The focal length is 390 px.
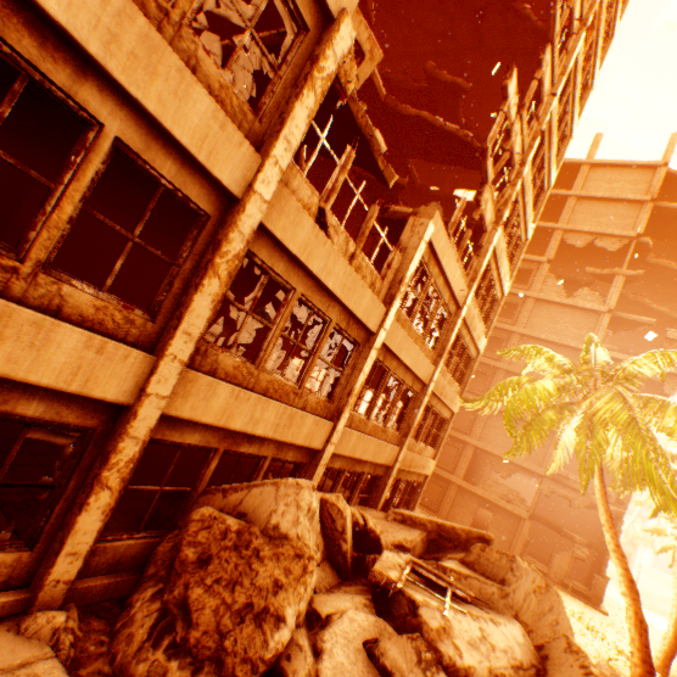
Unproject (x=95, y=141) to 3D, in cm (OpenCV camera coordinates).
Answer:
(-240, -193, 383)

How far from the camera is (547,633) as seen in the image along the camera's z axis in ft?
29.6

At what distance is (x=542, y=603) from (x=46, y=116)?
13.9 meters

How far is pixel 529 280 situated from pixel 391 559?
30.2 m

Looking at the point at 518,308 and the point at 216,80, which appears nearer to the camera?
the point at 216,80

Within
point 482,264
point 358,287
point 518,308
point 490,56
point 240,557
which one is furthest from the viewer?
point 518,308

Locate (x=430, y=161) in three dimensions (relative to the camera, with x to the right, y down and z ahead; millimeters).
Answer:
(3893, -7542, 16988)

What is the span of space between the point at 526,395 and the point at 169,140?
44.1ft

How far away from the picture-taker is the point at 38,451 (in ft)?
25.7

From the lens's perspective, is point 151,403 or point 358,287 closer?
point 151,403

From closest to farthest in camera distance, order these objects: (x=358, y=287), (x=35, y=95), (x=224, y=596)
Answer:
(x=224, y=596), (x=35, y=95), (x=358, y=287)

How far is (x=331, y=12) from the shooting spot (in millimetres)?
5591

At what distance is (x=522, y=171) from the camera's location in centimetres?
1495

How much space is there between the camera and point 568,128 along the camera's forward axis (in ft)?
63.7

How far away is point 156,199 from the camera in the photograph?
453cm

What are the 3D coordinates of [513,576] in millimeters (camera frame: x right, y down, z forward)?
(3389, 4649, 7574)

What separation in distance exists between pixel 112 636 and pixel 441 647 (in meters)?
4.29

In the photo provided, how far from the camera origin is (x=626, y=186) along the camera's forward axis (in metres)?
31.3

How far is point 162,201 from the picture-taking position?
25.4ft

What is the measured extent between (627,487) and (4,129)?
26.5 meters

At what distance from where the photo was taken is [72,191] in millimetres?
3771

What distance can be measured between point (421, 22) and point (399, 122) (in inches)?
252

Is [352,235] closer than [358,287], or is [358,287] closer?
[358,287]
